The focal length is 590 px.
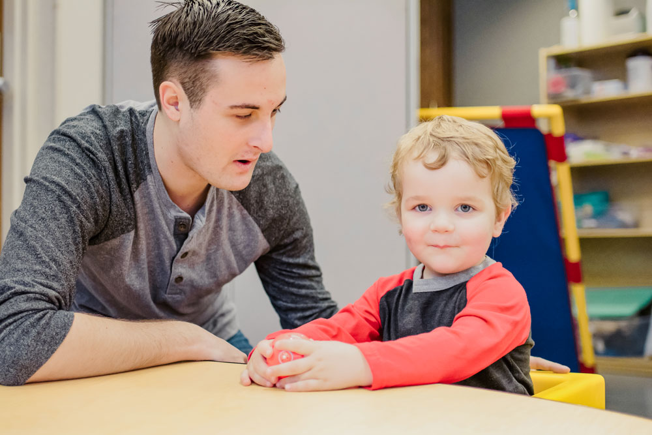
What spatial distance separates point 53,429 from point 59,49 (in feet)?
5.66

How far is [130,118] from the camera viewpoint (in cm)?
118

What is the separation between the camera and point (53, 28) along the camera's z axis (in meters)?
1.96

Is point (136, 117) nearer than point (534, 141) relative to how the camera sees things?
Yes

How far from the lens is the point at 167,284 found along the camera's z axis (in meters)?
1.20

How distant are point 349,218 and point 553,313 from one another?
0.60 metres

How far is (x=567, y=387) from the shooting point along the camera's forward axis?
0.82 metres

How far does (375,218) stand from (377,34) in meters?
0.52

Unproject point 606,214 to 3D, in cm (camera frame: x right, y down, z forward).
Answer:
(140, -1, 295)

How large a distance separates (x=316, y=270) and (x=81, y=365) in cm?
68

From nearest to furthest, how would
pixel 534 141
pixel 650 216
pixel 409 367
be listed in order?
pixel 409 367 → pixel 534 141 → pixel 650 216

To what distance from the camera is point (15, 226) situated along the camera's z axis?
90cm

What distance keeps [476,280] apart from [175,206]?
0.60m

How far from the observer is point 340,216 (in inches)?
67.2

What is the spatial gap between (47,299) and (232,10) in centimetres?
58

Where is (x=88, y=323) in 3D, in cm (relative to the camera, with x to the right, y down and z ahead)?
(-33, 15, 83)

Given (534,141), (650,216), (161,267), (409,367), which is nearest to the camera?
(409,367)

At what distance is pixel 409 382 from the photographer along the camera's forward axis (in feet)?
2.17

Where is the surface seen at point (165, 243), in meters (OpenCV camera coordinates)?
(-0.31, 0.05, 1.15)

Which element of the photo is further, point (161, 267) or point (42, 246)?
point (161, 267)

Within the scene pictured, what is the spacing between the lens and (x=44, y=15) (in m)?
1.95

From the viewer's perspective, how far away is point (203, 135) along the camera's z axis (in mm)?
1082

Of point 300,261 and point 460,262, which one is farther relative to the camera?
point 300,261
